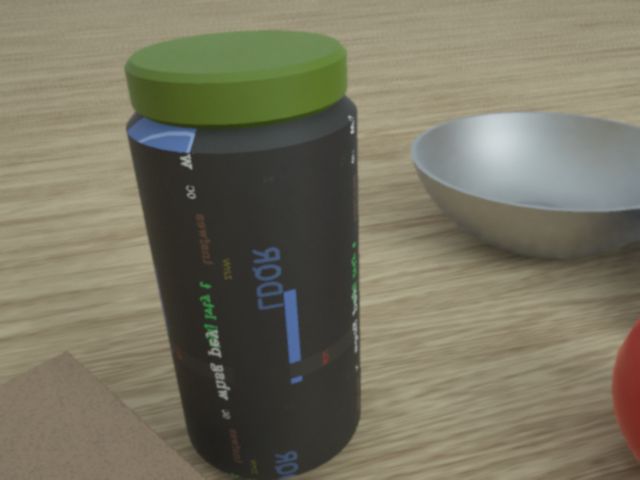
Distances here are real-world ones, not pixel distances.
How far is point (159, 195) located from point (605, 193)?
332mm

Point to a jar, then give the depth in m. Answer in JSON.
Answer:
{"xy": [254, 240], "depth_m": 0.174}

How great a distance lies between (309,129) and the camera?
16.8 cm

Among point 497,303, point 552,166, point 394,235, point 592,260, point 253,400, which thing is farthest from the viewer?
point 552,166

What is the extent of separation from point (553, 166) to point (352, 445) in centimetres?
28.0

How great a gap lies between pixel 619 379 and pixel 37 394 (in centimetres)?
22.2

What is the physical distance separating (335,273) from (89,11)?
1.478 meters

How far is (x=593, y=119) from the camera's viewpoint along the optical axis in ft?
1.383

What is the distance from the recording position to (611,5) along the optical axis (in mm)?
1190

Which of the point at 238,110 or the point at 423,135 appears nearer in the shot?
the point at 238,110

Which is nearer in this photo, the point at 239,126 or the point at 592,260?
the point at 239,126

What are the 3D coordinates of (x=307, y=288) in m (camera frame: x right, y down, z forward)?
(-0.004, 0.015, 0.188)

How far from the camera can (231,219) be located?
0.559 feet

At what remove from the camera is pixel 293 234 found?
17.7cm

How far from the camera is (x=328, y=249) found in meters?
0.187

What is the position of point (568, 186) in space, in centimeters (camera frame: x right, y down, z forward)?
(17.4, -3.8, 42.4)

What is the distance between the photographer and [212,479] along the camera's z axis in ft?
0.756

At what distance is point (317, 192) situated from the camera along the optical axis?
0.576 ft
